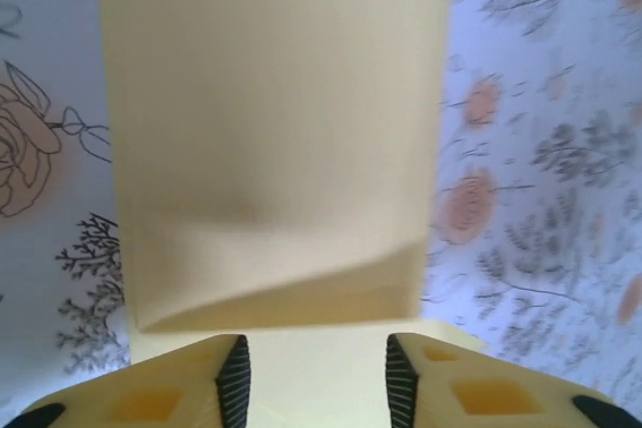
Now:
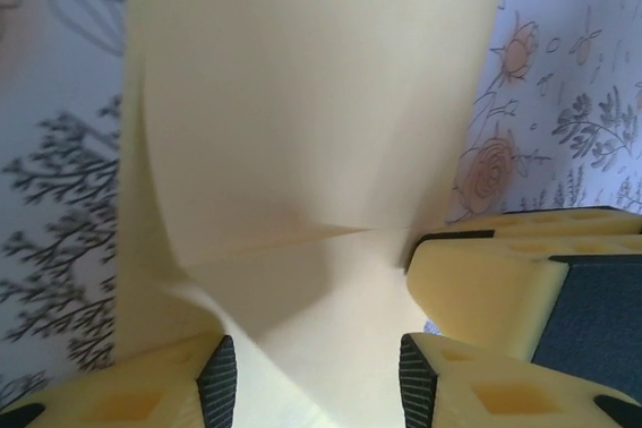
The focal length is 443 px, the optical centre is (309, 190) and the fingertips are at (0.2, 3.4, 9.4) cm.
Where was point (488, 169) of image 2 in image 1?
[465, 204]
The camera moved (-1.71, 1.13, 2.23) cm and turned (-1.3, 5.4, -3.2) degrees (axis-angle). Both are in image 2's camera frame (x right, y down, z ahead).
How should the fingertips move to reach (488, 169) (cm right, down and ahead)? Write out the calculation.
Same point in image 1: (465, 204)
Lens distortion: small
With the camera's turn undone = (465, 204) rotated by (1.3, -5.4, 3.2) degrees = (419, 201)
Shift in x = 419 - 488 = -69 px
Pixels from centre = 419 - 309 = 110 px
Depth = (focal length * move right - pixels from centre * move ahead) / shift = (443 * (-1.71) - 110 * 2.23) / (-69) = (-757.53 - 245.3) / (-69) = -1002.83 / (-69) = 14.5 cm
Right of the camera = (x - centre x) * depth / focal length = (488 - 309) * 14.5 / 443 = 5.9 cm
Down from the camera = (y - centre y) * depth / focal length = (169 - 190) * 14.5 / 443 = -0.7 cm
From the fingertips = (right, down, depth) - fingertips = (5.9, -0.7, 14.5) - (0.2, 3.4, 9.4) = (5.7, -4.1, 5.1) cm
Would closing now pinch that exact spot? no
